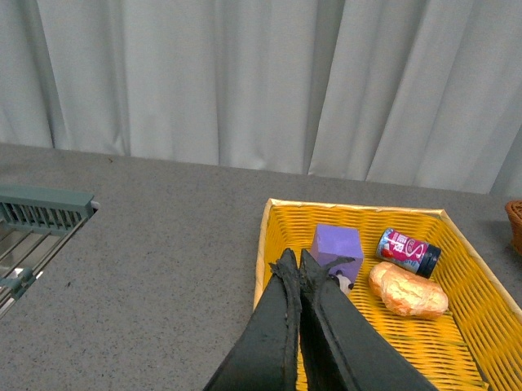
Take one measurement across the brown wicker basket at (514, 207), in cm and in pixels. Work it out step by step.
Physical span ≈ 7.7 cm
Edge pixels: (513, 200), (513, 246)
Span in the image = 246 − 200 = 46 px
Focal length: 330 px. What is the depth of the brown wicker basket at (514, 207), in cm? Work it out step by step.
Depth = focal length × physical span / span in the image = 330 × 7.7 / 46 = 55.2 cm
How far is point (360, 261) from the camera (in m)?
0.409
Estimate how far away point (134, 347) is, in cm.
36.6
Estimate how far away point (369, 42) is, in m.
0.552
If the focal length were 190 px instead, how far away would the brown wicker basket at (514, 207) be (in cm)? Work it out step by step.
Depth = focal length × physical span / span in the image = 190 × 7.7 / 46 = 31.8 cm
